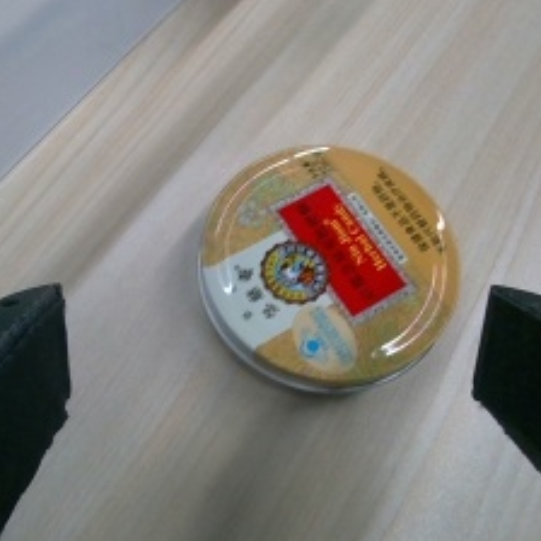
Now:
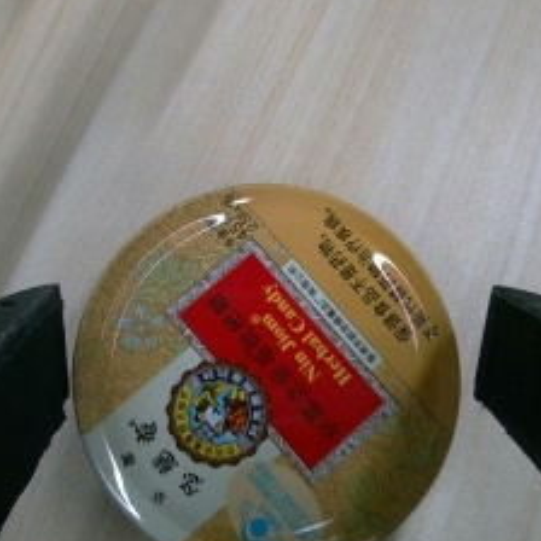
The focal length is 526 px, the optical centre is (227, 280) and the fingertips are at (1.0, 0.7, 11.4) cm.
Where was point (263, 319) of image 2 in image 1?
[331, 222]
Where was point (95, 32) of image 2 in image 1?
[243, 59]
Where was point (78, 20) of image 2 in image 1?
[233, 49]
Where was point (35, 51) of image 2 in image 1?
[196, 69]
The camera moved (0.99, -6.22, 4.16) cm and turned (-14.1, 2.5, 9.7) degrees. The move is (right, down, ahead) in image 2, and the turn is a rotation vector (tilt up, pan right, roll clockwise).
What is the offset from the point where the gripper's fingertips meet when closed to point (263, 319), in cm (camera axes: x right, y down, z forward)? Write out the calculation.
Same point in image 1: (331, 222)
Lens distortion: small
With the camera's turn undone = (331, 222) rotated by (14.1, -2.5, -9.7) degrees = (290, 70)
Shift in y = 70 − 319 = -249 px
Pixels from centre = 70 − 280 = -210 px
Depth = (focal length × move down − pixels from centre × move ahead) / shift = (526 × (-6.22) − (-210) × 4.16) / (-249) = (-3271.72 − (-873.6)) / (-249) = -2398.12 / (-249) = 9.6 cm
Right of the camera = (x − centre x) × depth / focal length = (263 − 227) × 9.6 / 526 = 0.7 cm
Down from the camera = (y − centre y) × depth / focal length = (319 − 280) × 9.6 / 526 = 0.7 cm
Offset = (right, down, depth) − fingertips = (0.7, 0.7, 9.6) − (1.0, 0.7, 11.4) = (-0.3, 0.0, -1.8) cm
Between the fingers? yes
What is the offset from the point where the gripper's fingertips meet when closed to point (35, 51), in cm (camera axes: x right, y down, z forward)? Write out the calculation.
Same point in image 1: (196, 69)
Lens distortion: small
With the camera's turn undone = (196, 69) rotated by (14.1, -2.5, -9.7) degrees = (114, -90)
Shift in y = -90 − 51 = -141 px
Pixels from centre = -90 − 280 = -370 px
Depth = (focal length × move down − pixels from centre × move ahead) / shift = (526 × (-6.22) − (-370) × 4.16) / (-141) = (-3271.72 − (-1539.2)) / (-141) = -1732.52 / (-141) = 12.3 cm
Right of the camera = (x − centre x) × depth / focal length = (35 − 227) × 12.3 / 526 = -4.5 cm
Down from the camera = (y − centre y) × depth / focal length = (51 − 280) × 12.3 / 526 = -5.4 cm
Offset = (right, down, depth) − fingertips = (-4.5, -5.4, 12.3) − (1.0, 0.7, 11.4) = (-5.5, -6.1, 0.9) cm
Between the fingers? no
